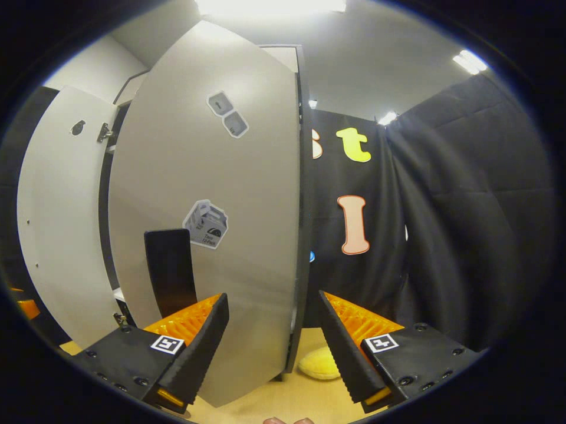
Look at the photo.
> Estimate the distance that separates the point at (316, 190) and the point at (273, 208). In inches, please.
It's about 24.6 in.
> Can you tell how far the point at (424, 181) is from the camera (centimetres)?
Estimated at 73.6 cm.
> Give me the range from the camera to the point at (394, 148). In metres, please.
The point at (394, 148) sits about 0.961 m away.
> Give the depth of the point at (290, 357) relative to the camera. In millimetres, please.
Around 309 mm.
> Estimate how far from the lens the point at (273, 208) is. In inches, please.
10.8 in from the camera.
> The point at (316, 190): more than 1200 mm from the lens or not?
nope
